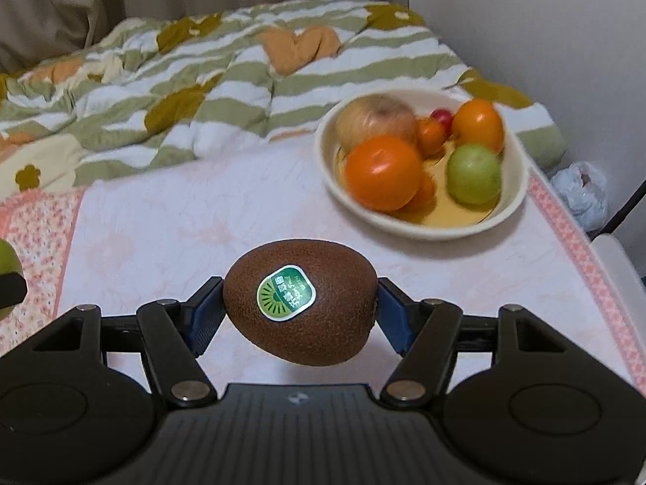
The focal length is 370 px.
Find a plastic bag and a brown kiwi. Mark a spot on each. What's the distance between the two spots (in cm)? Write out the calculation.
Plastic bag: at (584, 190), depth ≈ 61.4 cm
Brown kiwi: at (300, 307), depth ≈ 11.5 cm
Gap across the image ≈ 62.0 cm
Depth gap = 61.4 - 11.5 = 49.9 cm
Total distance = √(gap across the image² + depth gap²) = √(62.0² + 49.9²) = 79.6 cm
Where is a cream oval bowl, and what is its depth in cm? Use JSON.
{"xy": [515, 200], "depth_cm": 26.2}
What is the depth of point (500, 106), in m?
0.527
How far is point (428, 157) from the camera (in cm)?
33.9
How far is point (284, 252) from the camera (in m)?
0.128
